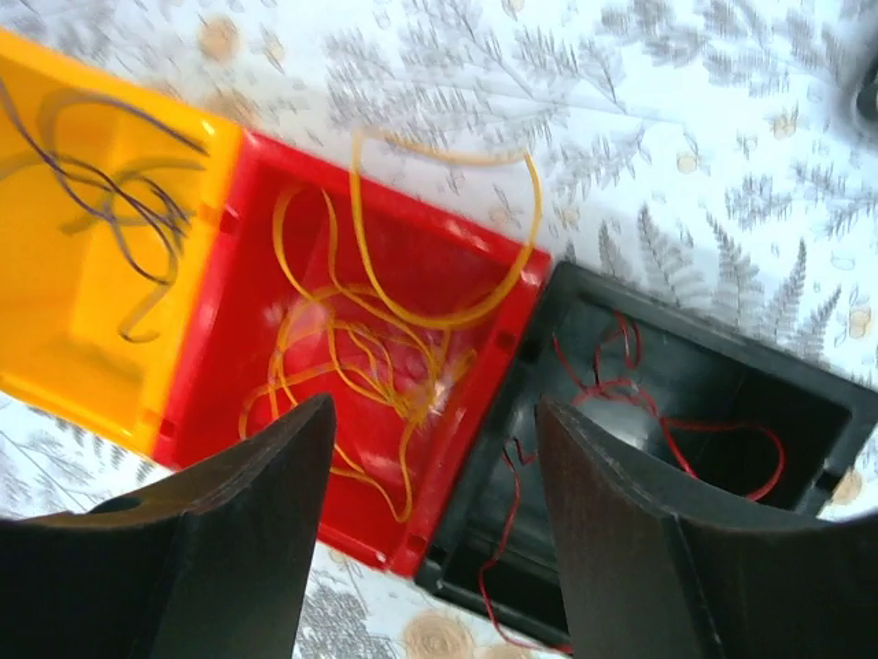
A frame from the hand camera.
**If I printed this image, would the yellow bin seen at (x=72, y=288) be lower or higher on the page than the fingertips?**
higher

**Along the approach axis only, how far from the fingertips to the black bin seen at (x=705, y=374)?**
~2.8 inches

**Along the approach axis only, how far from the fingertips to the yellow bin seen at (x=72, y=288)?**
~5.0 inches

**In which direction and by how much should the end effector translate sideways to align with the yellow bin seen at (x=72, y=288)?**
left 8.0 inches

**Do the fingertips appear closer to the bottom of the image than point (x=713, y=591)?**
no

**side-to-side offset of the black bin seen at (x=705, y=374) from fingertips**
right 5.1 inches

